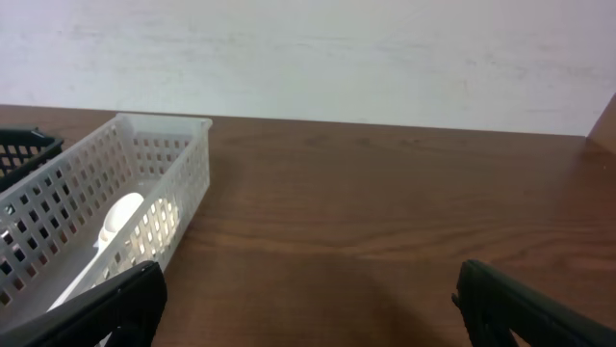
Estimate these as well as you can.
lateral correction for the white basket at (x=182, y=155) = Left
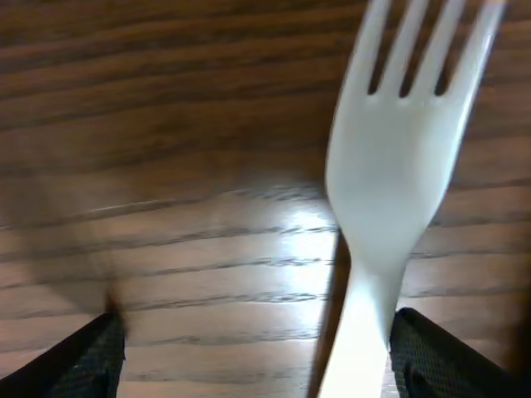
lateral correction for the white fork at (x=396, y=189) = Right
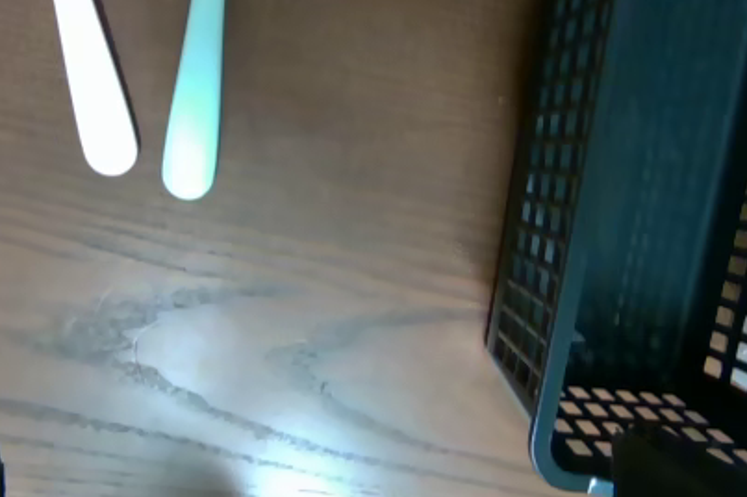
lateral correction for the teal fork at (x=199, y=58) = Left
